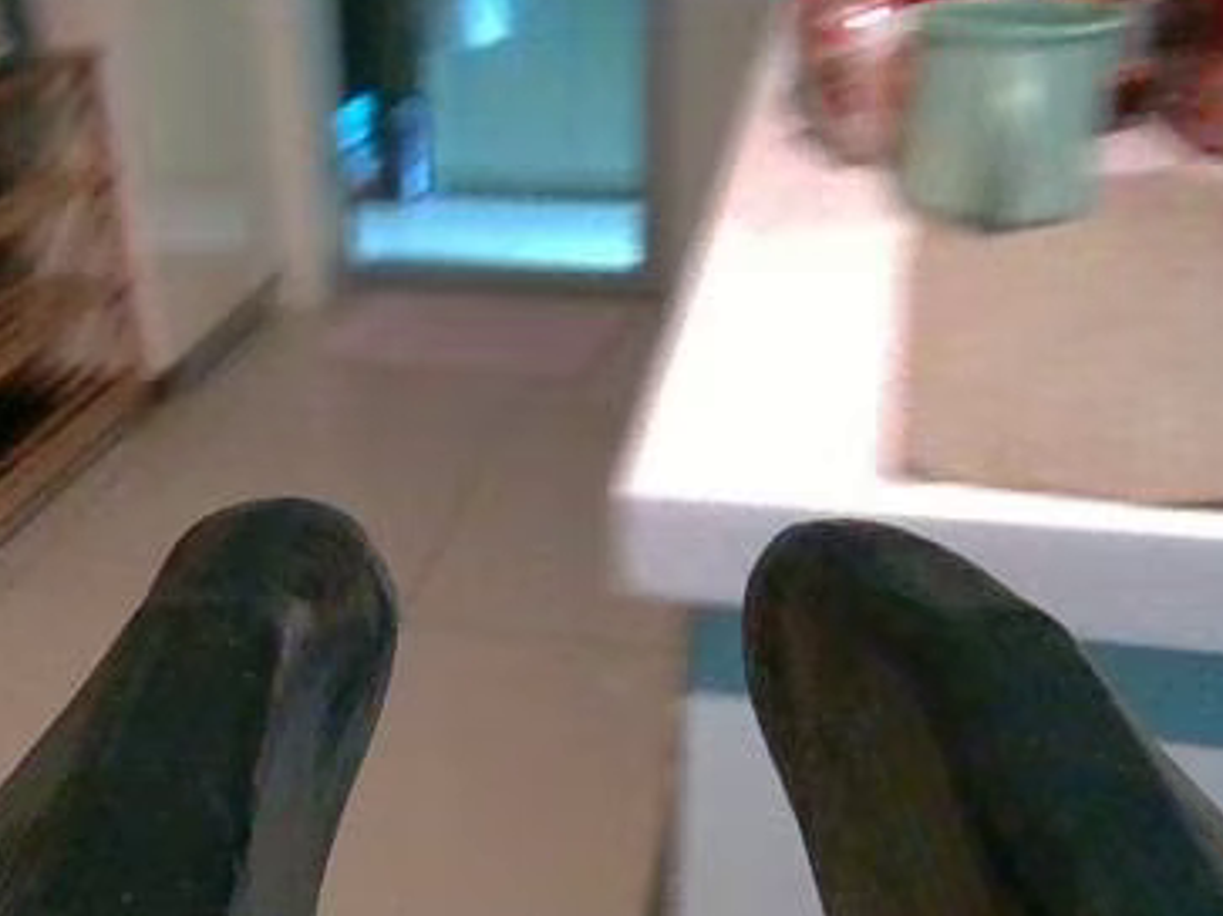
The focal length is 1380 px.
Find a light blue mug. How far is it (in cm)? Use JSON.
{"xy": [1019, 72], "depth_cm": 51.7}
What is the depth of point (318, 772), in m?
0.077
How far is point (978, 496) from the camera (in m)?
0.362
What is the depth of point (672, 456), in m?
0.398
